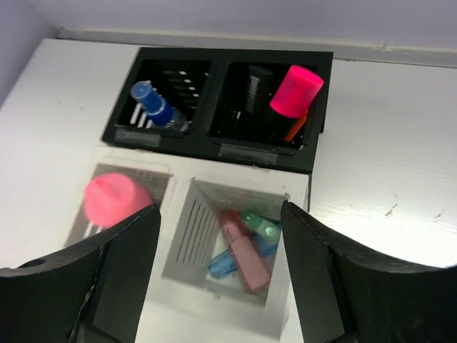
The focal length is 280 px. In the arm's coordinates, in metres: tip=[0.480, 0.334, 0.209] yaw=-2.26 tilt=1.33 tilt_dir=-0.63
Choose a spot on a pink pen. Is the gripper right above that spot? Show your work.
Pink pen: at (243, 254)
Going straight down, the gripper lands at: (257, 252)
Offset right in the image ≈ -0.014 m
Offset up in the image ≈ -0.001 m
Image right, in the arm's axes = (cos(yaw), sin(yaw)) = (cos(-2.26), sin(-2.26)) = (-0.636, -0.772)
Image up, in the arm's axes = (-sin(yaw), cos(yaw)) = (0.772, -0.636)
Move = offset right * image right + offset up * image up = -0.014 * (-0.636, -0.772) + (-0.001) * (0.772, -0.636) = (0.008, 0.011) m
Target = tip + move = (0.480, 0.334) + (0.008, 0.011) = (0.488, 0.345) m
Length of the move = sqrt(0.008^2 + 0.011^2) = 0.014 m
Lined up (within 0.02 m)? 0.014 < 0.02, so yes
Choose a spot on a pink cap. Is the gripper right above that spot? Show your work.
Pink cap: at (114, 200)
Going straight down, the gripper lands at: (257, 252)
Offset right in the image ≈ -0.083 m
Offset up in the image ≈ 0.021 m
Image right, in the arm's axes = (cos(yaw), sin(yaw)) = (cos(-2.26), sin(-2.26)) = (-0.636, -0.772)
Image up, in the arm's axes = (-sin(yaw), cos(yaw)) = (0.772, -0.636)
Move = offset right * image right + offset up * image up = -0.083 * (-0.636, -0.772) + 0.021 * (0.772, -0.636) = (0.069, 0.051) m
Target = tip + move = (0.480, 0.334) + (0.069, 0.051) = (0.549, 0.385) m
Length of the move = sqrt(0.069^2 + 0.051^2) = 0.086 m
Lined up (within 0.02 m)? 0.086 >= 0.02, so no
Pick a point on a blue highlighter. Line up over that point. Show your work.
Blue highlighter: at (153, 106)
Going straight down, the gripper lands at: (257, 252)
Offset right in the image ≈ -0.068 m
Offset up in the image ≈ 0.107 m
Image right, in the arm's axes = (cos(yaw), sin(yaw)) = (cos(-2.26), sin(-2.26)) = (-0.636, -0.772)
Image up, in the arm's axes = (-sin(yaw), cos(yaw)) = (0.772, -0.636)
Move = offset right * image right + offset up * image up = -0.068 * (-0.636, -0.772) + 0.107 * (0.772, -0.636) = (0.126, -0.016) m
Target = tip + move = (0.480, 0.334) + (0.126, -0.016) = (0.606, 0.318) m
Length of the move = sqrt(0.126^2 + (-0.016)^2) = 0.127 m
Lined up before the move (within 0.02 m)? 0.127 >= 0.02, so no
